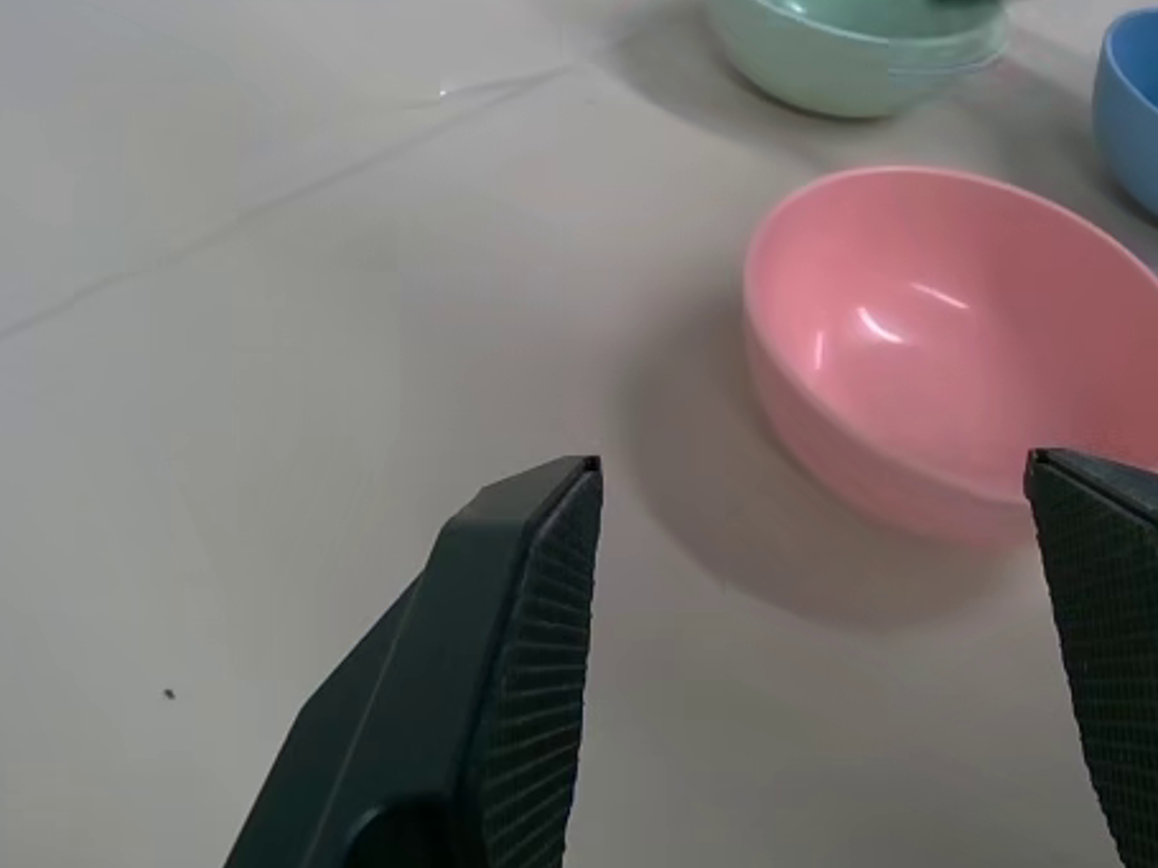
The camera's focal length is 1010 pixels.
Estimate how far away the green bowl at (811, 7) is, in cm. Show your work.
Real span ≈ 12.0 cm
Edges: (706, 7), (998, 7)
Span in the image = 998 - 706 = 292 px
Depth = focal length · real span / span in the image = 1010 · 12.0 / 292 = 41.5 cm
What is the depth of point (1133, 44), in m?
0.43
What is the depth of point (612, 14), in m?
0.46
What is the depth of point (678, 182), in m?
0.38
